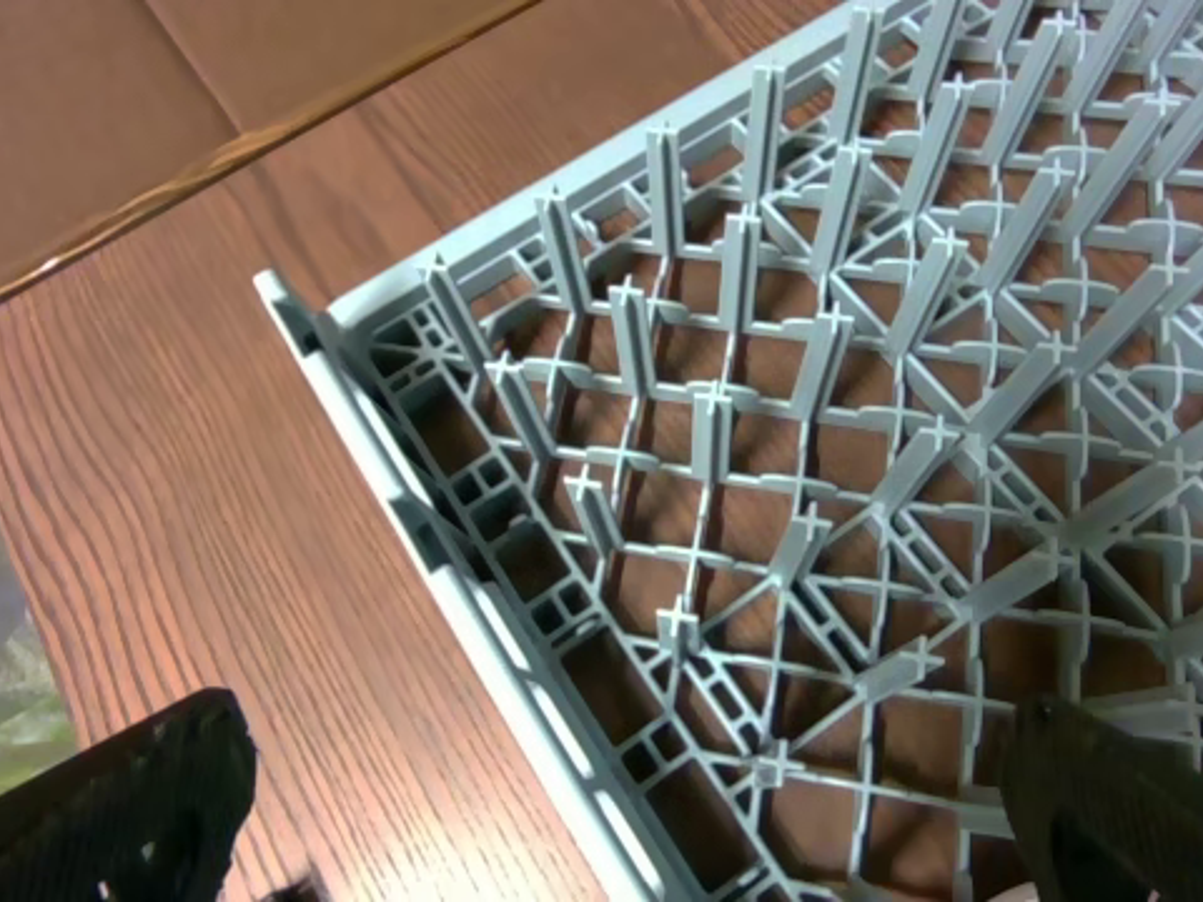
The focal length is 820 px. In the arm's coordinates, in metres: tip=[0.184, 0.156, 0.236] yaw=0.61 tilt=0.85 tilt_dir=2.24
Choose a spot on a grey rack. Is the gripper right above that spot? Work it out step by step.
Grey rack: at (1159, 377)
Spot straight below the gripper: (655, 774)
Offset right in the picture ~ 0.219 m
Offset up in the picture ~ 0.162 m
Picture right, in the arm's axes = (cos(yaw), sin(yaw)) = (cos(0.61), sin(0.61)) = (0.820, 0.573)
Picture up, in the arm's axes = (-sin(yaw), cos(yaw)) = (-0.573, 0.820)
Move = offset right * picture right + offset up * picture up = 0.219 * (0.820, 0.573) + 0.162 * (-0.573, 0.820) = (0.087, 0.258) m
New position = tip + move = (0.184, 0.156) + (0.087, 0.258) = (0.271, 0.414) m
Length of the move = sqrt(0.087**2 + 0.258**2) = 0.272 m
Lined up (within 0.02 m)? 0.272 >= 0.02, so no
